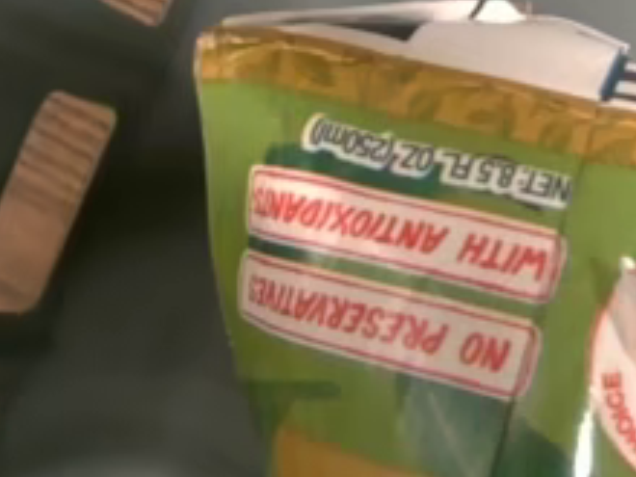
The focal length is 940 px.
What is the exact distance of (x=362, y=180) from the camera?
6.5 centimetres

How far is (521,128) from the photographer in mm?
62

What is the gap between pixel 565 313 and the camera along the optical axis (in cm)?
6.0

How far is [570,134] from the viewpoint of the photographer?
0.06m

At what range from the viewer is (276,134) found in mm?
68

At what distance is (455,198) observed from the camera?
63 millimetres

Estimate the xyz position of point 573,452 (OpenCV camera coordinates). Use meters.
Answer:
(0.017, 0.014, 0.060)

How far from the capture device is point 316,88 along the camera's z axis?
0.219 feet

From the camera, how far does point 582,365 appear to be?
60 mm

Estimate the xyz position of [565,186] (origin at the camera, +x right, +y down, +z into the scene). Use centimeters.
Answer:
(1.6, -0.3, 6.1)

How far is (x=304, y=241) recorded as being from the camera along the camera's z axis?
67mm
